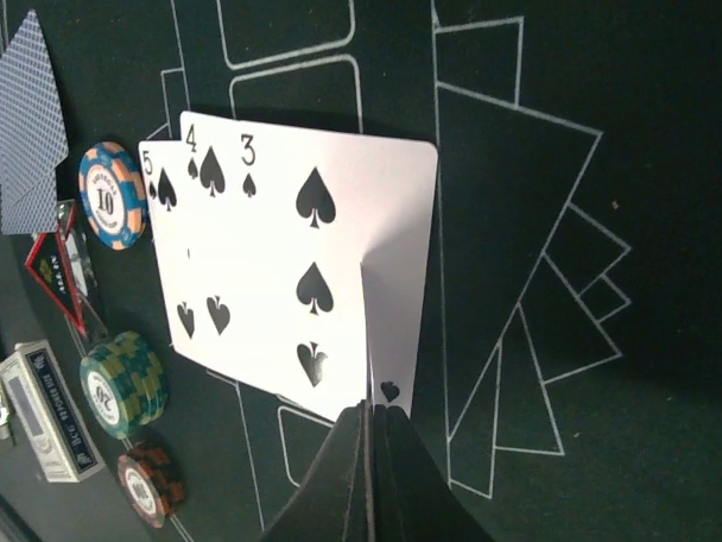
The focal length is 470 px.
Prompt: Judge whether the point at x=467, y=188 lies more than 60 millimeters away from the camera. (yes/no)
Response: yes

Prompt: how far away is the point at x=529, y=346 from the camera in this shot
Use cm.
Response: 10.1 centimeters

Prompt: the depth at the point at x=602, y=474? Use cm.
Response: 10.0 centimeters

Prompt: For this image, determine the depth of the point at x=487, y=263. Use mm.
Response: 102 millimeters

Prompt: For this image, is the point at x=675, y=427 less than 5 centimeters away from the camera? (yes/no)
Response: no

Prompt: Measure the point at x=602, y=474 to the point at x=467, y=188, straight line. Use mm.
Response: 68 millimeters

